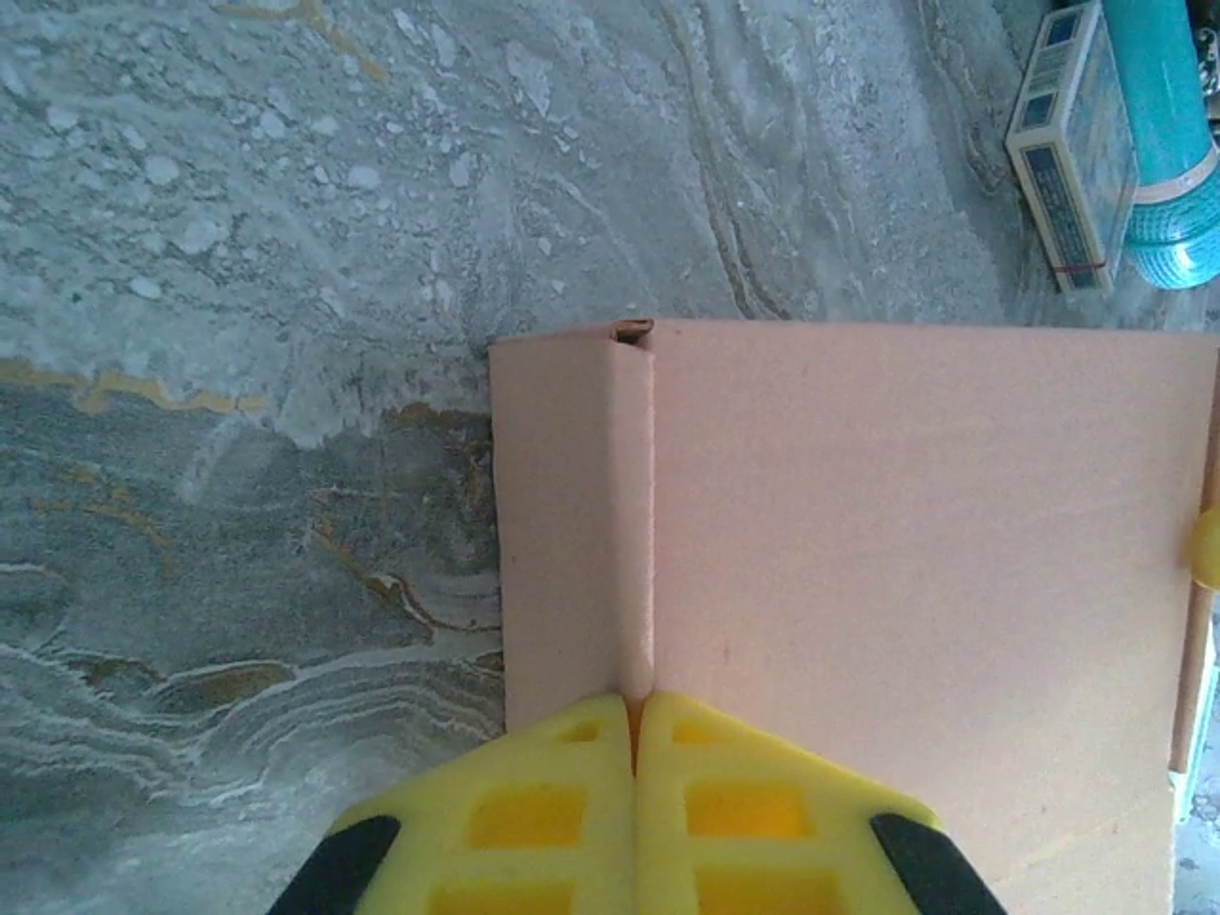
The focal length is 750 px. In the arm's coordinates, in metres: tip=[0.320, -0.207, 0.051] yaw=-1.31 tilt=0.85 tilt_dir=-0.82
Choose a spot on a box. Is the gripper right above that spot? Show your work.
Box: at (1070, 134)
Where the gripper would land: (464, 663)
Error right in the image ≈ 0.221 m
Error up in the image ≈ 0.128 m
Image right, in the arm's axes = (cos(yaw), sin(yaw)) = (cos(-1.31), sin(-1.31)) = (0.258, -0.966)
Image up, in the arm's axes = (-sin(yaw), cos(yaw)) = (0.966, 0.258)
Move = error right × image right + error up × image up = 0.221 × (0.258, -0.966) + 0.128 × (0.966, 0.258) = (0.181, -0.180) m
Goal = tip + move = (0.320, -0.207) + (0.181, -0.180) = (0.501, -0.387) m
Length of the move = √(0.181² + (-0.180)²) = 0.255 m
Lined up (within 0.02 m)? 0.255 ≥ 0.02, so no
